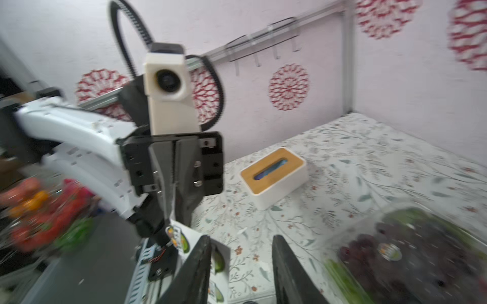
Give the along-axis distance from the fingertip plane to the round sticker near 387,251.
95mm along the approach axis.
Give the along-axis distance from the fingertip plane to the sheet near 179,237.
6mm along the approach axis.
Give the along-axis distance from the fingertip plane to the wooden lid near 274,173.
343mm along the approach axis.
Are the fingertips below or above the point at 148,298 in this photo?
The fingertips appear above the point at 148,298 in the photo.
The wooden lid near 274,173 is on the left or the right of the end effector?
From what I can see, right.
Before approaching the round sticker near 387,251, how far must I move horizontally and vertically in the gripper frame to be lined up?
The gripper should go 207mm right and 143mm down.
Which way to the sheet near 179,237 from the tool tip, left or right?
It's left for the sheet near 179,237.
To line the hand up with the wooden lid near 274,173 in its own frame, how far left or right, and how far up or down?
Shift 90mm right and 188mm down.
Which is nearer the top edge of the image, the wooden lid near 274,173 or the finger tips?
The wooden lid near 274,173 is closer to the top edge than the finger tips.
